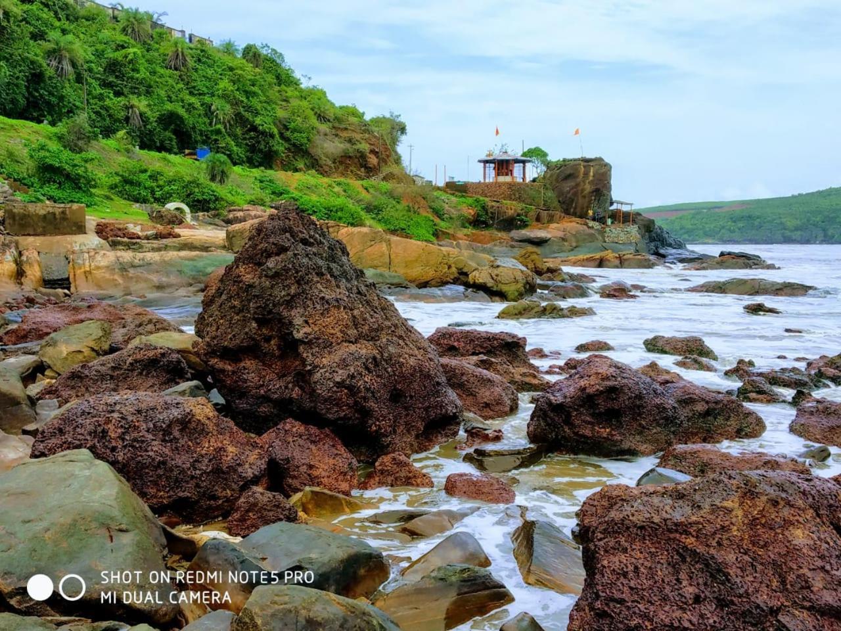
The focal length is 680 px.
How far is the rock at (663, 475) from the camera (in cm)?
412.9
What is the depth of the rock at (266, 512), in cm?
371.5
